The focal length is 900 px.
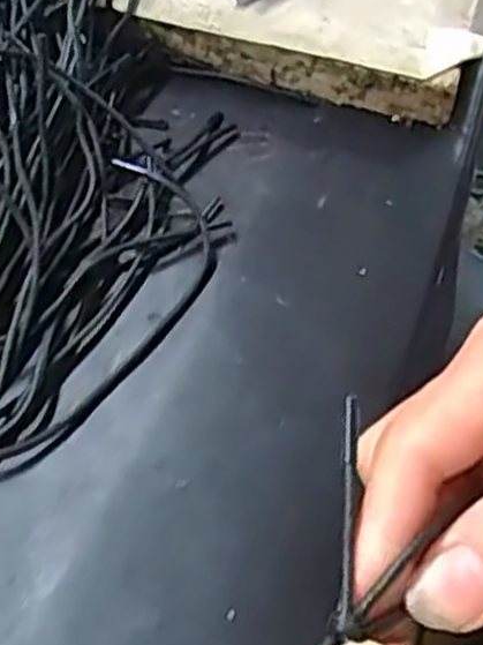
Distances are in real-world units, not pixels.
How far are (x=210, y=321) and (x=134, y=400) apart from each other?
0.04 meters

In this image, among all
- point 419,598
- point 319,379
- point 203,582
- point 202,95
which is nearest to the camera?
point 419,598

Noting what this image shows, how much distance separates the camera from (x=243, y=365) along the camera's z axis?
31.2 centimetres

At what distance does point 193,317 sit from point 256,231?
0.04 metres

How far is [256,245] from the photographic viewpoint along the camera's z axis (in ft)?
1.12

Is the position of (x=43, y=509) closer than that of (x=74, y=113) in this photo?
Yes

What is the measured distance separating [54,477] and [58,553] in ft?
0.08

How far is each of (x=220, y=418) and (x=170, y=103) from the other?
146 mm

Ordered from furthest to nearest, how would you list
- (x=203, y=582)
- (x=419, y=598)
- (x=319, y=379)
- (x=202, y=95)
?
(x=202, y=95) → (x=319, y=379) → (x=203, y=582) → (x=419, y=598)

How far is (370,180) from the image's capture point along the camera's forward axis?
13.87 inches

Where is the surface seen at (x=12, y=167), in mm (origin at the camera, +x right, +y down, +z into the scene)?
(-81, -55, 321)

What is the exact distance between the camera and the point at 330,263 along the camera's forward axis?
1.093 ft

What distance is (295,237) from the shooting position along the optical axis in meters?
0.34

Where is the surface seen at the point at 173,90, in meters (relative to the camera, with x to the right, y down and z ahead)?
(-0.030, -0.100, 0.381)

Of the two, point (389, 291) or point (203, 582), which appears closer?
point (203, 582)

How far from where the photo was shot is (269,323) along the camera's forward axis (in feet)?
1.06

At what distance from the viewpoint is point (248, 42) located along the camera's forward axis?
14.39 inches

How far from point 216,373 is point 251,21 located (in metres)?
0.15

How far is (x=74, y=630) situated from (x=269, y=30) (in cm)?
23.1

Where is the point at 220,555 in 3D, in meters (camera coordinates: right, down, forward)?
(-0.005, 0.066, 0.280)

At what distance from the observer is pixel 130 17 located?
1.219 feet

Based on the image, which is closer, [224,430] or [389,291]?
[224,430]

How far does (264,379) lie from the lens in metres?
0.31
